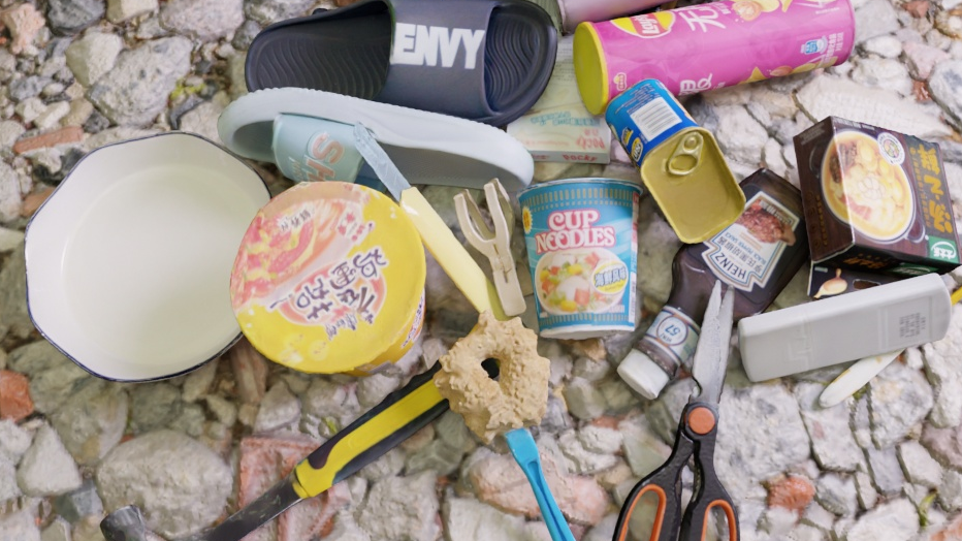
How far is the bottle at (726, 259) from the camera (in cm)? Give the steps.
Edges: (800, 191), (624, 380)
Real span across the view ≈ 19.6 cm
Span in pixels = √((800 - 624)² + (380 - 191)²) = 258 px
Focal length ≈ 950 px
Distance from the camera = focal length × real span / span in pixels = 950 × 19.6 / 258 = 72.2 cm
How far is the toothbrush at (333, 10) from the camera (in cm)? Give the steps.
Edges: (314, 9), (552, 21)
Real span across the view ≈ 20.0 cm
Span in pixels = √((552 - 314)² + (21 - 9)²) = 238 px
Distance from the camera = focal length × real span / span in pixels = 950 × 20.0 / 238 = 79.8 cm
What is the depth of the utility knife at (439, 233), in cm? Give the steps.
Edges: (362, 124), (498, 318)
Real span across the view ≈ 17.5 cm
Span in pixels = √((498 - 362)² + (318 - 124)²) = 237 px
Distance from the camera = focal length × real span / span in pixels = 950 × 17.5 / 237 = 70.1 cm
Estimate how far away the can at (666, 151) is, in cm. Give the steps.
Edges: (632, 86), (723, 230)
Real span across the view ≈ 12.6 cm
Span in pixels = √((723 - 632)² + (230 - 86)²) = 170 px
Distance from the camera = focal length × real span / span in pixels = 950 × 12.6 / 170 = 70.4 cm
